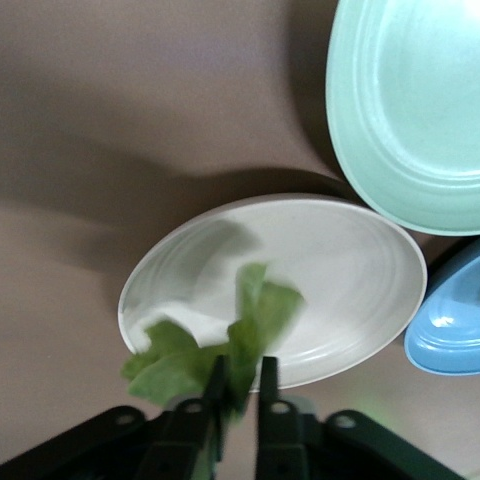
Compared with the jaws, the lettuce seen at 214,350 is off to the left.
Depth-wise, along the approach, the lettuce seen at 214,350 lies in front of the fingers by 0.007m.
